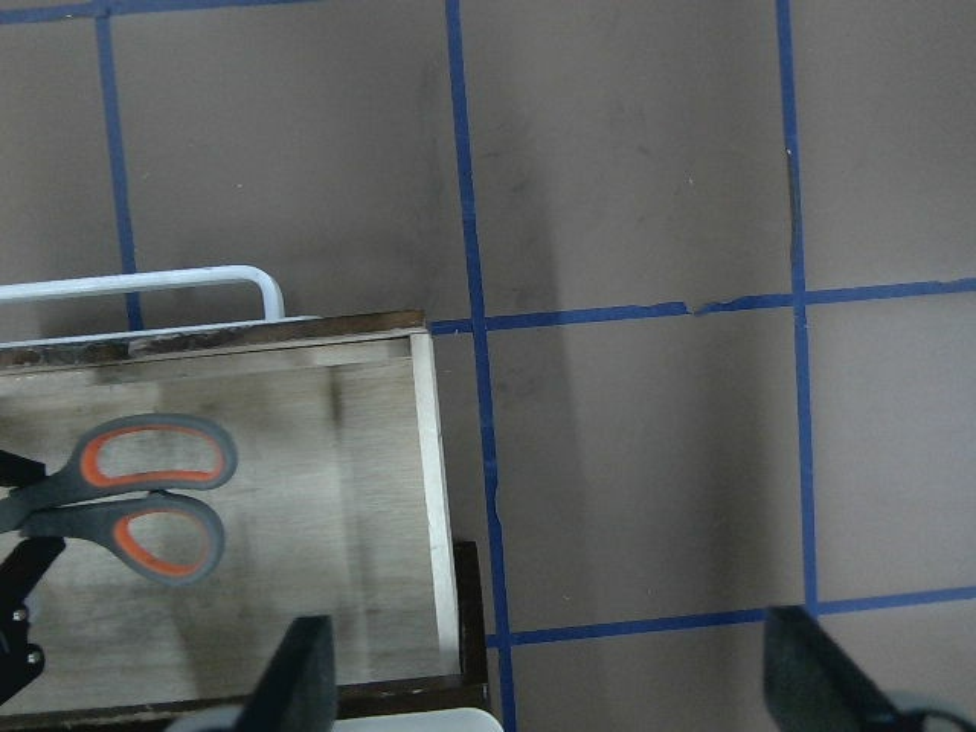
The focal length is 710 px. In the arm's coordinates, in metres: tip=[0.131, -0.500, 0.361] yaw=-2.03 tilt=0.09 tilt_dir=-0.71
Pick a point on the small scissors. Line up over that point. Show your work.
Small scissors: pixel (28, 510)
Spot straight below the gripper: (502, 439)
Error right in the picture ≈ -0.234 m
Error up in the picture ≈ -0.007 m
Picture right, in the arm's axes = (cos(yaw), sin(yaw)) = (cos(-2.03), sin(-2.03)) = (-0.443, -0.896)
Picture up, in the arm's axes = (-sin(yaw), cos(yaw)) = (0.896, -0.443)
Move = error right × picture right + error up × picture up = -0.234 × (-0.443, -0.896) + (-0.007) × (0.896, -0.443) = (0.097, 0.213) m
Target = tip + move = (0.131, -0.500) + (0.097, 0.213) = (0.228, -0.287) m
Distance to move = √(0.097² + 0.213²) = 0.234 m
Lined up to begin with (within 0.02 m)? 0.234 ≥ 0.02, so no
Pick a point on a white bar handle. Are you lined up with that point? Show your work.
White bar handle: pixel (235, 273)
Spot straight below the gripper: (502, 439)
Error right in the picture ≈ -0.140 m
Error up in the picture ≈ 0.108 m
Picture right, in the arm's axes = (cos(yaw), sin(yaw)) = (cos(-2.03), sin(-2.03)) = (-0.443, -0.896)
Picture up, in the arm's axes = (-sin(yaw), cos(yaw)) = (0.896, -0.443)
Move = error right × picture right + error up × picture up = -0.140 × (-0.443, -0.896) + 0.108 × (0.896, -0.443) = (0.159, 0.078) m
Target = tip + move = (0.131, -0.500) + (0.159, 0.078) = (0.290, -0.422) m
Distance to move = √(0.159² + 0.078²) = 0.177 m
Lined up (within 0.02 m)? 0.177 ≥ 0.02, so no
